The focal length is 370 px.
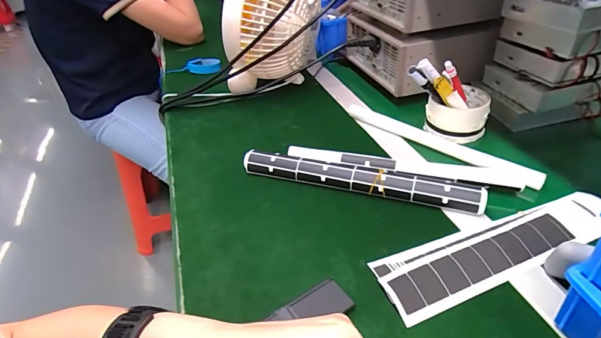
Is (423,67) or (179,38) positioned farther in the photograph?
(179,38)

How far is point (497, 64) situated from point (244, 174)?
0.455 m

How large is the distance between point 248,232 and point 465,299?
23.3 centimetres

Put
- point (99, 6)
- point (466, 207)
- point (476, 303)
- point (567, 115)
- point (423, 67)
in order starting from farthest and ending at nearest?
point (99, 6)
point (567, 115)
point (423, 67)
point (466, 207)
point (476, 303)

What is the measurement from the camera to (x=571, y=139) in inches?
23.60

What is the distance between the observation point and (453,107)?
20.77 inches

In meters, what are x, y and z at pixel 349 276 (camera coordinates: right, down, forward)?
(0.049, 0.107, 0.372)

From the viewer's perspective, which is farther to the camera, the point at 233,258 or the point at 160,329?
the point at 233,258

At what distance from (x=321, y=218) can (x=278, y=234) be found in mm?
55

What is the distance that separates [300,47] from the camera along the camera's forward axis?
680 millimetres

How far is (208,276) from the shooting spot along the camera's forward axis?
1.247 ft

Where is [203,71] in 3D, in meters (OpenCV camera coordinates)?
(-0.218, -0.220, 0.843)

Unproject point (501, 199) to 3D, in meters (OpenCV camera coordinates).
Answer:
(0.254, 0.038, 0.473)

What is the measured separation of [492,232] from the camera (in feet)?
1.285

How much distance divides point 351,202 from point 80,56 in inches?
36.54

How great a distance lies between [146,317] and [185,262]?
149 millimetres

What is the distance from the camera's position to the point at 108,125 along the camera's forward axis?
3.664ft

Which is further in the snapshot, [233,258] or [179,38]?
[179,38]

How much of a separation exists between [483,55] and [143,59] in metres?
0.842

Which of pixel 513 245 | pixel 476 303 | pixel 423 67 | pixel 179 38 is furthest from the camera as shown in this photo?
pixel 179 38

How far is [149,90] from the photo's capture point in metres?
1.093

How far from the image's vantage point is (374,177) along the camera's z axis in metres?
0.459

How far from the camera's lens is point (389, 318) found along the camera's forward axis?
334mm
